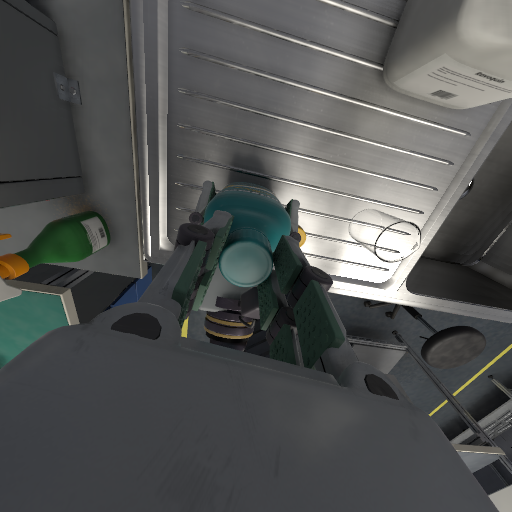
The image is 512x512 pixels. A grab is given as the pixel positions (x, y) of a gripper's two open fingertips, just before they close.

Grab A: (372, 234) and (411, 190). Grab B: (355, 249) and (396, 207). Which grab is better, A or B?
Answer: B

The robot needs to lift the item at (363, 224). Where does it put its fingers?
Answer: [[357, 250], [393, 207]]

